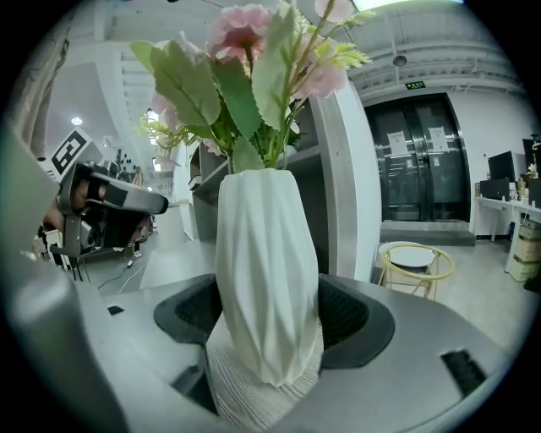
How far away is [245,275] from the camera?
6.1 centimetres

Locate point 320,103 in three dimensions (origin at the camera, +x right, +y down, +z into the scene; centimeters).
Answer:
(6.9, -15.4, 13.7)

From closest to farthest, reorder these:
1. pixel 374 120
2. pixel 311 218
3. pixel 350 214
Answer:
1. pixel 350 214
2. pixel 311 218
3. pixel 374 120

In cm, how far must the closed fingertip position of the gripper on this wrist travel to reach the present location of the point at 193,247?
81.3

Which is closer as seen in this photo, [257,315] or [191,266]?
[257,315]

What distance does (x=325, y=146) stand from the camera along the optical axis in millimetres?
141

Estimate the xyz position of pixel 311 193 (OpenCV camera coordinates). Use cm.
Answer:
(10.5, -5.5, 31.7)

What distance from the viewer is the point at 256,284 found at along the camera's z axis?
0.061 meters

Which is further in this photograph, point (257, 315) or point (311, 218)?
point (311, 218)

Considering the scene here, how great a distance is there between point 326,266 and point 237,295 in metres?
0.305

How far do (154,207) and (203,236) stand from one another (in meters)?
0.824

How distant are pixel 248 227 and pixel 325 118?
0.593ft

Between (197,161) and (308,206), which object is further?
(197,161)

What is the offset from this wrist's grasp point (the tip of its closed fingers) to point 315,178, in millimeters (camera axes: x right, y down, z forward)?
(118, -144, 194)

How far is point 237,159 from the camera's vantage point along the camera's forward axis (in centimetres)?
7.7

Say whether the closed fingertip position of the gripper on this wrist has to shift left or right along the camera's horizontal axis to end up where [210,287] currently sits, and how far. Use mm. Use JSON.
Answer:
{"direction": "left", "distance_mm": 29}

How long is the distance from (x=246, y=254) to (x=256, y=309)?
32 millimetres

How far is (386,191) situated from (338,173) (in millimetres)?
3090

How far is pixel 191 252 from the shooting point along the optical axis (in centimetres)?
65.0

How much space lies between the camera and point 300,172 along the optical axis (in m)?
0.262

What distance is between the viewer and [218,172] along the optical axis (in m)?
0.406

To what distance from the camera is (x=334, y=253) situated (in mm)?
154

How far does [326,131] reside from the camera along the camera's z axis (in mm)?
138

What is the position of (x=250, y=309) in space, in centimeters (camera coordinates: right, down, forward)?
(-1.1, 5.3, 6.0)

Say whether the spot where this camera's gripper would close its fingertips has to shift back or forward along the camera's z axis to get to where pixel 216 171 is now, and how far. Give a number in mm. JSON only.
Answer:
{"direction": "forward", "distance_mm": 293}

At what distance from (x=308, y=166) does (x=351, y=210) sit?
10.5 cm

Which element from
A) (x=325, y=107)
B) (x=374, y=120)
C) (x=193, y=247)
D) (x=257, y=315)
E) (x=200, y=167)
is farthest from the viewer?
(x=374, y=120)
